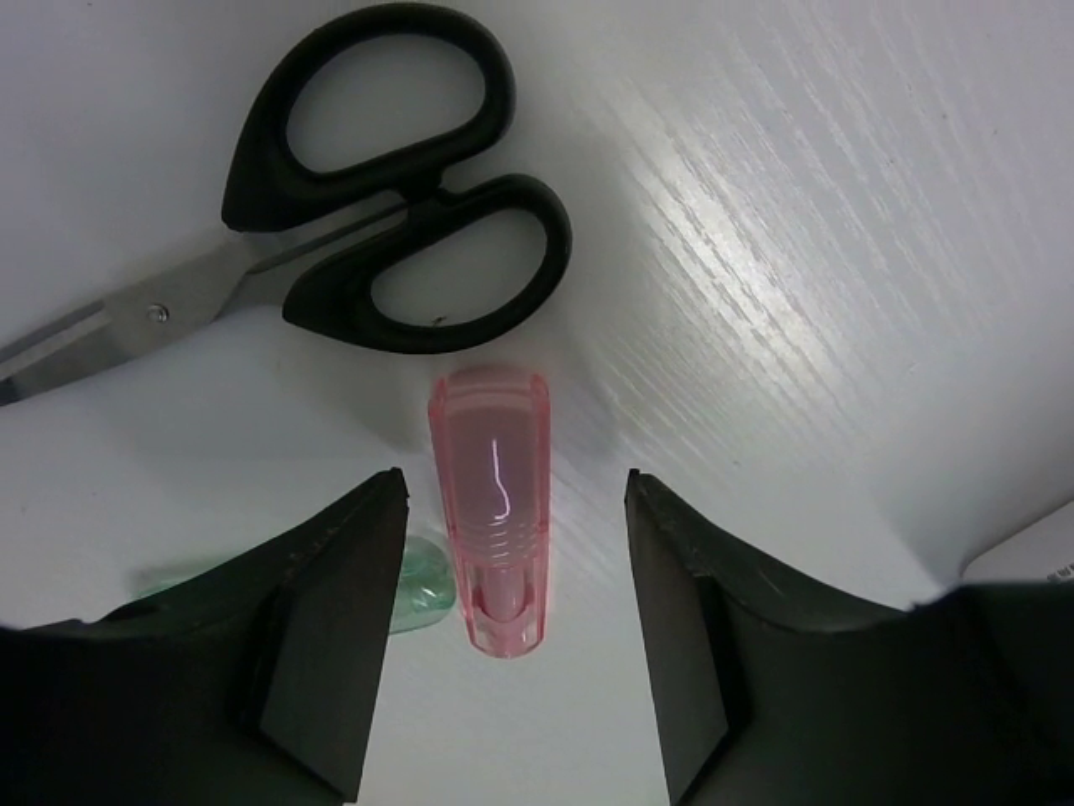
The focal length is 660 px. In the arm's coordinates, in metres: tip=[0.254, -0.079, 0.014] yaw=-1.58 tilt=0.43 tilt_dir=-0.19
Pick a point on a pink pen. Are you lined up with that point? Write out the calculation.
Pink pen: at (490, 504)
Going straight down, the gripper lands at: (512, 474)
Gap right in the image: about -0.005 m
Gap up in the image: about -0.008 m
Image right, in the arm's axes = (cos(yaw), sin(yaw)) = (cos(-1.58), sin(-1.58)) = (-0.009, -1.000)
Image up, in the arm's axes = (-sin(yaw), cos(yaw)) = (1.000, -0.009)
Move = gap right * image right + gap up * image up = -0.005 * (-0.009, -1.000) + (-0.008) * (1.000, -0.009) = (-0.008, 0.005) m
New position = tip + move = (0.254, -0.079) + (-0.008, 0.005) = (0.246, -0.074) m
Length of the move = sqrt((-0.008)^2 + 0.005^2) = 0.009 m
Lined up (within 0.02 m)? 0.009 < 0.02, so yes
